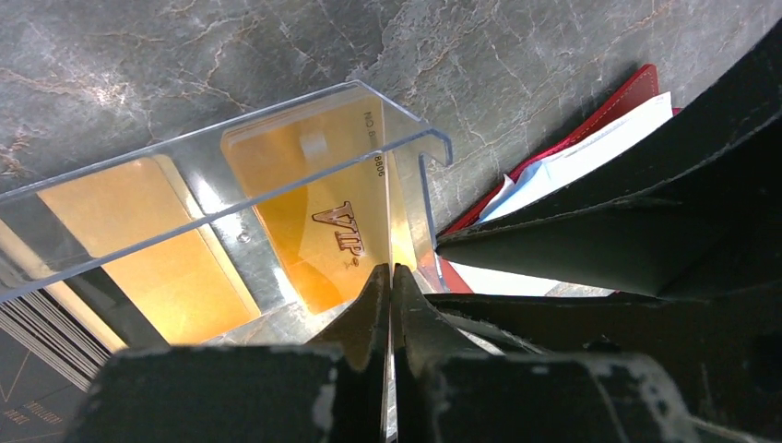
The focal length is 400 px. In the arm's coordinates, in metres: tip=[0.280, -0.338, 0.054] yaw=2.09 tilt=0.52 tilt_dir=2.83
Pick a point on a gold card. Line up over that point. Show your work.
Gold card: at (324, 221)
Going straight down, the gripper lands at: (371, 241)
Offset right in the image: about -0.018 m
Offset up in the image: about 0.014 m
Image right, in the arm's axes = (cos(yaw), sin(yaw)) = (cos(2.09), sin(2.09)) = (-0.496, 0.868)
Image up, in the arm's axes = (-sin(yaw), cos(yaw)) = (-0.868, -0.496)
Move = offset right * image right + offset up * image up = -0.018 * (-0.496, 0.868) + 0.014 * (-0.868, -0.496) = (-0.003, -0.023) m
Target = tip + move = (0.280, -0.338) + (-0.003, -0.023) = (0.277, -0.361) m
Length of the move = sqrt((-0.003)^2 + (-0.023)^2) = 0.023 m
Lined up already (within 0.02 m)? 0.023 >= 0.02, so no
